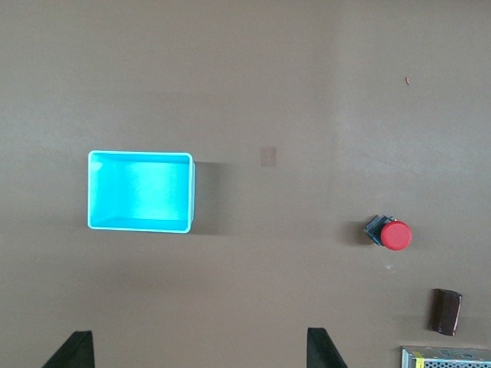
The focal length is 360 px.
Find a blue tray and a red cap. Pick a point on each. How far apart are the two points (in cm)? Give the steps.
Blue tray: at (140, 192), depth ≈ 55.9 cm
Red cap: at (395, 235), depth ≈ 46.2 cm
Difference in the image plane ≈ 35.4 cm
Depth difference = 55.9 − 46.2 = 9.7 cm
Total distance = √(difference in the image plane² + depth difference²) = √(35.4² + 9.7²) = 36.7 cm
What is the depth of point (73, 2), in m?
0.549
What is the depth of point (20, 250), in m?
0.577
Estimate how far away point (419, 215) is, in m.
0.532
